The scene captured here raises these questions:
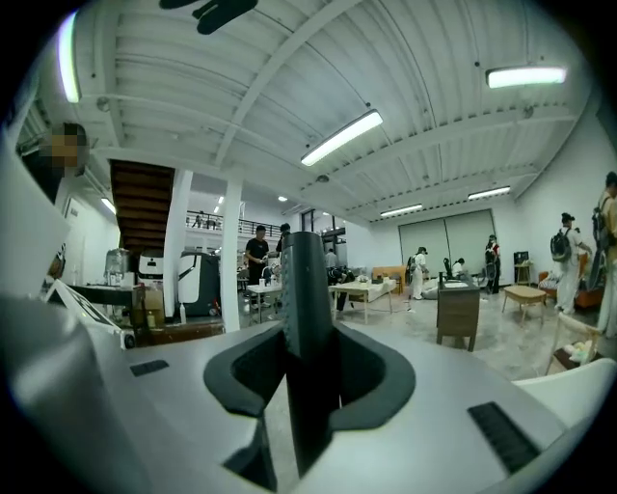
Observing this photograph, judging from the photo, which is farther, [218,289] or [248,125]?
[218,289]

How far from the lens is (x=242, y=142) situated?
179.1 centimetres

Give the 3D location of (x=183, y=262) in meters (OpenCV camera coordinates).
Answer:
(-2.078, 0.231, 1.935)

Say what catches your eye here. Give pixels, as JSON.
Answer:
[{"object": "rod", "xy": [307, 281]}]

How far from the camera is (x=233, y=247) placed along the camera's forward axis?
2.148m

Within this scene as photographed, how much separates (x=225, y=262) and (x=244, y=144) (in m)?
1.845

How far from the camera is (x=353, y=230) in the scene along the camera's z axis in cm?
568.6

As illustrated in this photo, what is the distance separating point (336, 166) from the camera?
250.3 cm

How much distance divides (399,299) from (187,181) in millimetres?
6232

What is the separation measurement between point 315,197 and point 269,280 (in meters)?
2.372

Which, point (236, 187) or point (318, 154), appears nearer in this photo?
point (318, 154)

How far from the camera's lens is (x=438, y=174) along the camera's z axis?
7.801ft

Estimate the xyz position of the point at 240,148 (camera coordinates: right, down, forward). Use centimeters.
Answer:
(-111.0, -158.4, 190.2)

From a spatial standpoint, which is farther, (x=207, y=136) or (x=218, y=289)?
(x=218, y=289)

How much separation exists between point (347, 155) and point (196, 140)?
2418 millimetres

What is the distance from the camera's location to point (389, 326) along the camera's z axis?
2.183 m

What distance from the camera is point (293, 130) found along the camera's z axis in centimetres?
168.6

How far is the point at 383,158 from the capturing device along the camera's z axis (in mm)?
1950
